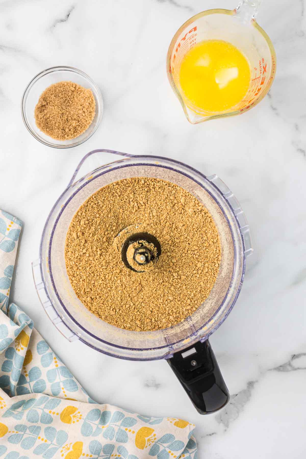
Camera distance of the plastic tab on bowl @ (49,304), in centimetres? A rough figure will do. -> 59 centimetres
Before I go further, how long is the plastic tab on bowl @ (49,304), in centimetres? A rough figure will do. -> 9 centimetres
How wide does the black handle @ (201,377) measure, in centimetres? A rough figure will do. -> 4 centimetres
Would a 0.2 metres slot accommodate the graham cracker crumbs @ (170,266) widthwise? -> yes
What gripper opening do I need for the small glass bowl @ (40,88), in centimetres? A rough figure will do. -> 9 centimetres
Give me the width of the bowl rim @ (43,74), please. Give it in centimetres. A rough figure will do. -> 9 centimetres
